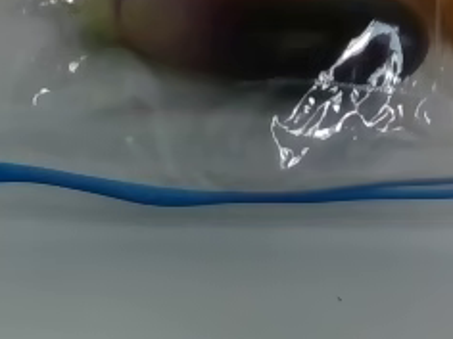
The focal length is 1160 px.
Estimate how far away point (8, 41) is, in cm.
58.1
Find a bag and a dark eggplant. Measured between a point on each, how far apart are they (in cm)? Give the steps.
Bag: pixel (402, 117), depth ≈ 54.9 cm
Dark eggplant: pixel (338, 35), depth ≈ 52.0 cm
Offset across the image ≈ 4.8 cm
Depth offset = 54.9 - 52.0 = 2.9 cm
Total distance = sqrt(offset across the image^2 + depth offset^2) = sqrt(4.8^2 + 2.9^2) = 5.6 cm
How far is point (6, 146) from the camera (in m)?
0.54
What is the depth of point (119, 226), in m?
0.51
